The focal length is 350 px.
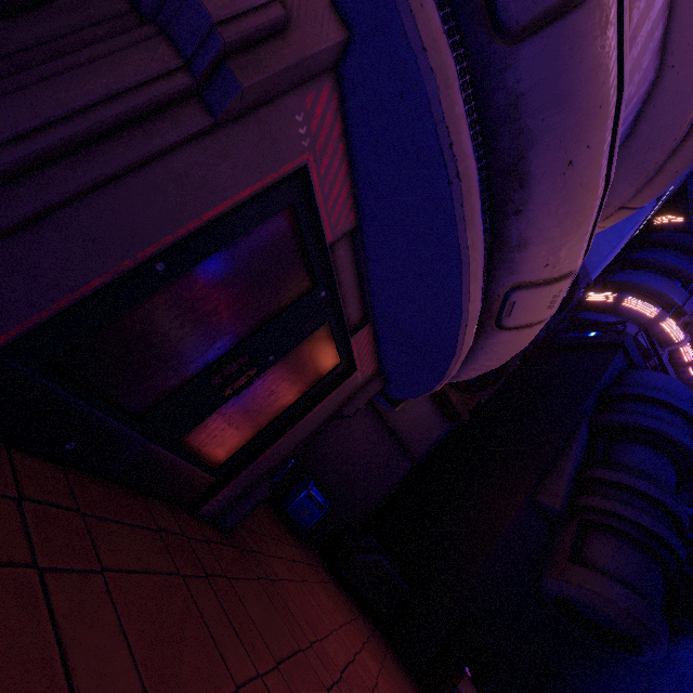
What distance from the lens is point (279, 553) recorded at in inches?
239

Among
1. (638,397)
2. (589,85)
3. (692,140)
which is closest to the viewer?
(589,85)

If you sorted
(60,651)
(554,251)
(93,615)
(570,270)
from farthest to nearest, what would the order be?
(570,270)
(554,251)
(93,615)
(60,651)

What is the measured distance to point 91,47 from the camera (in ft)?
5.06

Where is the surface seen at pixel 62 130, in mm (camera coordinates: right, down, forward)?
(-1230, -935, 1499)

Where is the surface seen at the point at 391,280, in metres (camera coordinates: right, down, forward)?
(0.43, -0.62, 3.29)

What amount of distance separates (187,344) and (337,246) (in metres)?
1.54

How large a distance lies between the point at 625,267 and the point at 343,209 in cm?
3160

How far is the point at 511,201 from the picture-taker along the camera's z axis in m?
2.43

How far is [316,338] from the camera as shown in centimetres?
384

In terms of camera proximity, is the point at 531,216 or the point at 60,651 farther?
the point at 531,216

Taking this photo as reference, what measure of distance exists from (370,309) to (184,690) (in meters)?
3.37

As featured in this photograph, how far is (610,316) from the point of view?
22938 millimetres

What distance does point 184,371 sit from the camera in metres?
2.84

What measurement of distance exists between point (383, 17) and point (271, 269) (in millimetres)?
1716

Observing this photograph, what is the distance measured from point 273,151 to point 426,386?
3034mm

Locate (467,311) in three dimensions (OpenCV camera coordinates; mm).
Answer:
(973, -284, 2793)

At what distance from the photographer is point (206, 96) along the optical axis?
5.86ft

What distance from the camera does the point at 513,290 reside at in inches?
117

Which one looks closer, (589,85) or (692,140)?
(589,85)

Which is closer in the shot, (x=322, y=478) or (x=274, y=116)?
(x=274, y=116)

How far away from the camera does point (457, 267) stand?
2508mm

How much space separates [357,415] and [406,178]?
30.5ft
